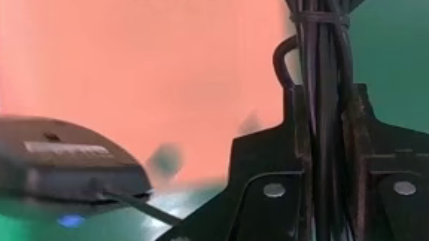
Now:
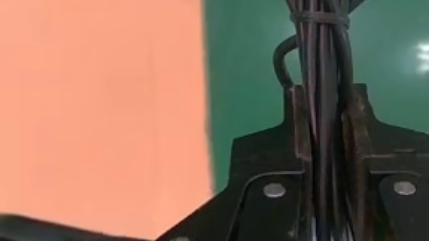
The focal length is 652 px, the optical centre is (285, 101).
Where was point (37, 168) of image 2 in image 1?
[125, 11]
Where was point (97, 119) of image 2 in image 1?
out of view
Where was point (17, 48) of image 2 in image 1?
out of view
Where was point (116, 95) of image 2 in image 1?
out of view
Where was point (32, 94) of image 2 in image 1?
out of view
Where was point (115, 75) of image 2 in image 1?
out of view
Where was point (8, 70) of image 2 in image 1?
out of view
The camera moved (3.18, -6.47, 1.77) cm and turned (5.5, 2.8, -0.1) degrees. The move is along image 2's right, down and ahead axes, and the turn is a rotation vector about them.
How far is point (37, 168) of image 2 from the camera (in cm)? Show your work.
Same point in image 1: (125, 11)
Lens distortion: small
With the camera's turn undone = (125, 11) rotated by (-5.5, -2.8, 0.1) degrees = (92, 73)
Disparity in y = 73 - 168 = -95 px
Pixels from centre = 73 - 101 = -28 px
Depth = (focal length * move down - pixels from centre * move ahead) / disparity = (652 * (-6.47) - (-28) * 1.77) / (-95) = (-4218.44 - (-49.56)) / (-95) = -4168.88 / (-95) = 43.9 cm
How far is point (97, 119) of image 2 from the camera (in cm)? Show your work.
Same point in image 1: out of view, so can't triangulate
Depth ~ 46.0 cm
